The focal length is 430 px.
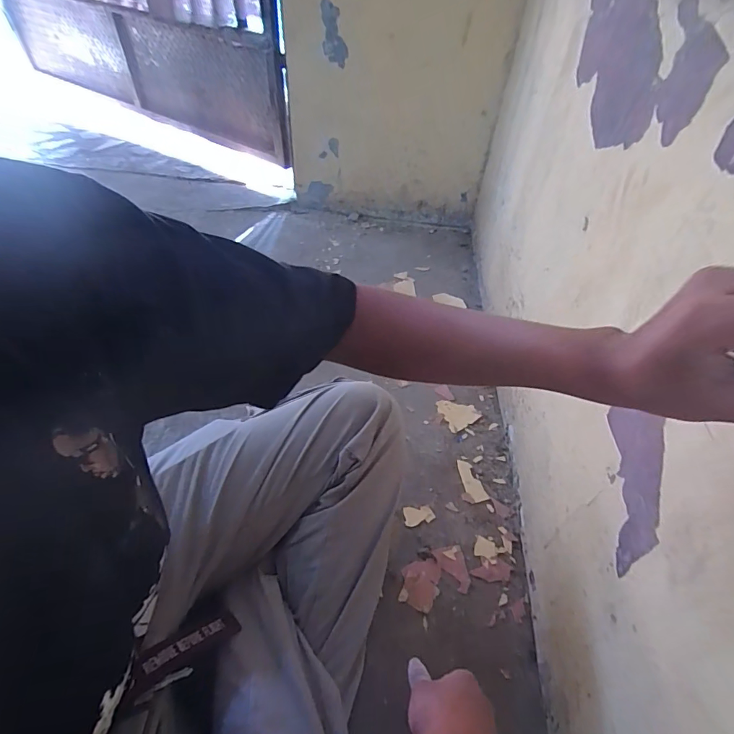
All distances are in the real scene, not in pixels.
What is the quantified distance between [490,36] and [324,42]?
0.423 m

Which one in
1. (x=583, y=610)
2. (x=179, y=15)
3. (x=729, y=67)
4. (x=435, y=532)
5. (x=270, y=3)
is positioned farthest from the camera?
(x=179, y=15)

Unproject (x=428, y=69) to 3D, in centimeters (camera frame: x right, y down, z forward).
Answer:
(16.2, -78.8, 114.2)

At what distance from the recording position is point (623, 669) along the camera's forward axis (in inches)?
16.30

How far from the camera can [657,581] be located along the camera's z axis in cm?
38.6

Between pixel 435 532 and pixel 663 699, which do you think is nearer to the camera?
pixel 663 699

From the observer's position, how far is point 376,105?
4.050ft

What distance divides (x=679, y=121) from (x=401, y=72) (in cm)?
94.7

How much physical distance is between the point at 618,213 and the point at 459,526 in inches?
20.41

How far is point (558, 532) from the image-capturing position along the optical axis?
58.0 cm

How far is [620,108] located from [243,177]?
4.356ft

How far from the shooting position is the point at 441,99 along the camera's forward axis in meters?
1.190

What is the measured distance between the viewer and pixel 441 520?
0.729 metres

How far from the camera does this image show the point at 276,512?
1.775ft

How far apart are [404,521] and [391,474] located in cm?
19.5

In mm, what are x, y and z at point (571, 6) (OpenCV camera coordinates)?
(342, -603, 722)

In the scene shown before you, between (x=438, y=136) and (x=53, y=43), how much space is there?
1.729 m

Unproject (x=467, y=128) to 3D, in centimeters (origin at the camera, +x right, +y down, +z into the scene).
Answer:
(28.5, -68.1, 122.8)

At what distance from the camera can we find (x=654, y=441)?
40.8cm

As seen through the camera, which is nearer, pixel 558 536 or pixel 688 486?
pixel 688 486

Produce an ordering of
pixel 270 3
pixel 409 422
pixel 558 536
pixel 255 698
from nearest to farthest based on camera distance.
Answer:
pixel 255 698 → pixel 558 536 → pixel 409 422 → pixel 270 3

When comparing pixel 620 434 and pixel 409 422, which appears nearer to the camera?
pixel 620 434

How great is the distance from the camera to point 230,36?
1.283 metres
